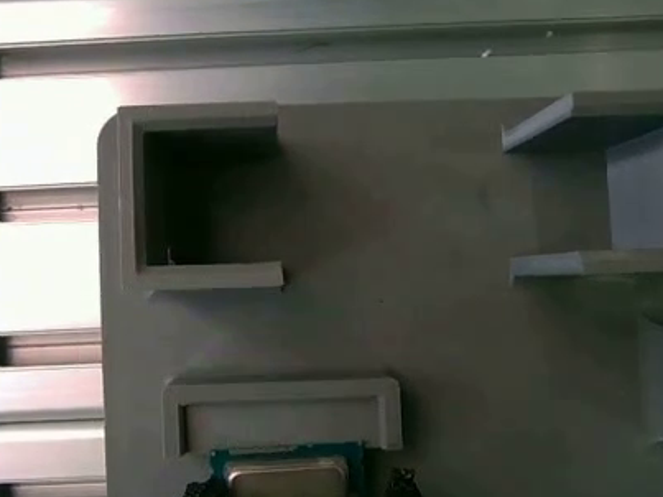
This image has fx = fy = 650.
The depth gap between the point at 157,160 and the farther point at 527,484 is 3 cm.
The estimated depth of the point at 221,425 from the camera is 16 cm.
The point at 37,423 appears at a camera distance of 17 cm.
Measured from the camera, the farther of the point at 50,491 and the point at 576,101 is the point at 50,491.
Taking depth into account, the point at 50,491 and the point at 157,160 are 10 cm apart.
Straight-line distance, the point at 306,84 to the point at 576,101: 7 cm.
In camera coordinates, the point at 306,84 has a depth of 18 cm.
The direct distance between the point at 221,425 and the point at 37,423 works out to 5 cm.
